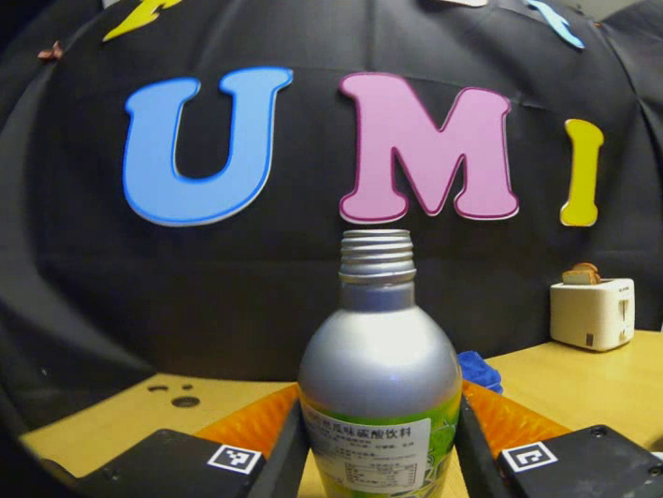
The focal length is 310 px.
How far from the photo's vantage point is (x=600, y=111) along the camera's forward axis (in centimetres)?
47.0

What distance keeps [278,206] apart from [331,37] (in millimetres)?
405

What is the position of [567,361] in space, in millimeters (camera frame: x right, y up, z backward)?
(463, -269, -425)

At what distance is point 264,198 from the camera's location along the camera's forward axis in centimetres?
47.0

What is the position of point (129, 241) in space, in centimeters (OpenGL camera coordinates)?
(-37.6, 1.4, -46.0)

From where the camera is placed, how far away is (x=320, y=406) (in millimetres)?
92

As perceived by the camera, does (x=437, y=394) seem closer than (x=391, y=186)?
Yes

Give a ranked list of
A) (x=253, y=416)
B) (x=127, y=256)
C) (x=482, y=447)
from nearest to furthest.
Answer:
(x=482, y=447)
(x=253, y=416)
(x=127, y=256)

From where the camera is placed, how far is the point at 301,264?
0.49 meters

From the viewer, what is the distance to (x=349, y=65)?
467mm

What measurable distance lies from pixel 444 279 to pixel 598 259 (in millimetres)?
470

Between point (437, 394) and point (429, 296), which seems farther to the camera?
point (429, 296)

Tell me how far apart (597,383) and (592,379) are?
22mm

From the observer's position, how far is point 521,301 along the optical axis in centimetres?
53.0

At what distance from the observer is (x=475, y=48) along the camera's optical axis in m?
0.48

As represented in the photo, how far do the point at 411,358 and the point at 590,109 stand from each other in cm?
87.6

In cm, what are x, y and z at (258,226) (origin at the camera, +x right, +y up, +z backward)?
(-11.9, 4.1, -47.4)

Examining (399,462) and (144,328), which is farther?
(144,328)

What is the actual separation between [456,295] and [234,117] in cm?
54.1

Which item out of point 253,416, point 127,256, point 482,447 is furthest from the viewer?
point 127,256

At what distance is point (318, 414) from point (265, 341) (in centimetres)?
43.9

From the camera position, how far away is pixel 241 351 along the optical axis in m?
0.50

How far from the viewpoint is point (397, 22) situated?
46.4 cm
